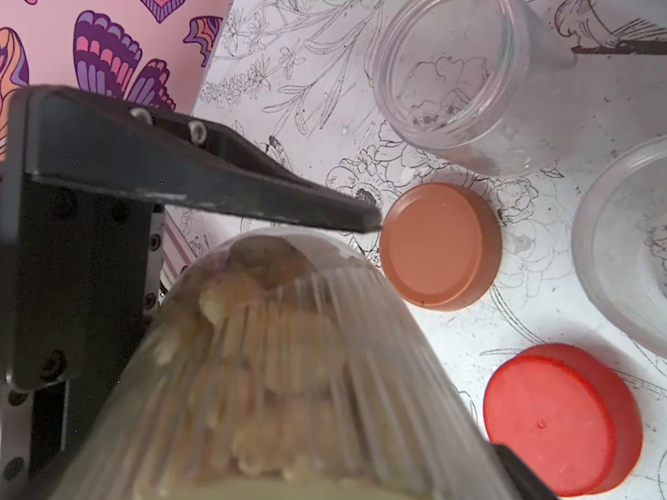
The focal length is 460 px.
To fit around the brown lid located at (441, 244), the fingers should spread 82mm.
